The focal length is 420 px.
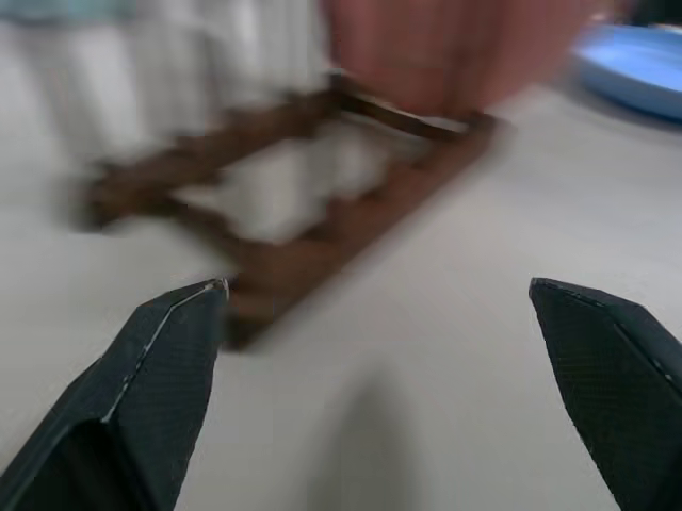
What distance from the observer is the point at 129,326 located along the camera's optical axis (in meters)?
0.071

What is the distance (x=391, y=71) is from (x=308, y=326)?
172 millimetres

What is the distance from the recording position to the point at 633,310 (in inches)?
2.91

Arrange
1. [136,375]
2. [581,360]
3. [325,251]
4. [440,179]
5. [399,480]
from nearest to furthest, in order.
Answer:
[136,375] < [581,360] < [399,480] < [325,251] < [440,179]

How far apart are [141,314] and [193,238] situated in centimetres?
12.4

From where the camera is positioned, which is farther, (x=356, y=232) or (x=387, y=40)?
(x=387, y=40)

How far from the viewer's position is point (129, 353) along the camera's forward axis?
0.064m

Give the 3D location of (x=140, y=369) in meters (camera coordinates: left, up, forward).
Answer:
(0.030, -0.017, 0.062)

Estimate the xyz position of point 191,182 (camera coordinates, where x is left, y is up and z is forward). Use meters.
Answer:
(0.075, 0.038, 0.213)

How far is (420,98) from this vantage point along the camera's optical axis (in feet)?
0.827

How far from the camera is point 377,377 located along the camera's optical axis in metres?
0.139

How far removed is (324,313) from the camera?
15.9 centimetres

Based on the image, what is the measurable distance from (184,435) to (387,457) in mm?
65

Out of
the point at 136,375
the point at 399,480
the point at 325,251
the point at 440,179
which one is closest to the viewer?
the point at 136,375

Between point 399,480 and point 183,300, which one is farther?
point 399,480

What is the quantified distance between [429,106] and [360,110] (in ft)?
0.169

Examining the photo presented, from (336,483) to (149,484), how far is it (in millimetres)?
63

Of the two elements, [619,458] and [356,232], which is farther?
[356,232]

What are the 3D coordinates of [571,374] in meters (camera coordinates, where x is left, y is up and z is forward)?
(-0.047, -0.024, 0.086)

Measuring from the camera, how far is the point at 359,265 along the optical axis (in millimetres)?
180

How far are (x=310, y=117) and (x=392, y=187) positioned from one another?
0.348 ft

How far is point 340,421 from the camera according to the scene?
126 millimetres

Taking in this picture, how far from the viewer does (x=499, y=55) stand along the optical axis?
8.08 inches
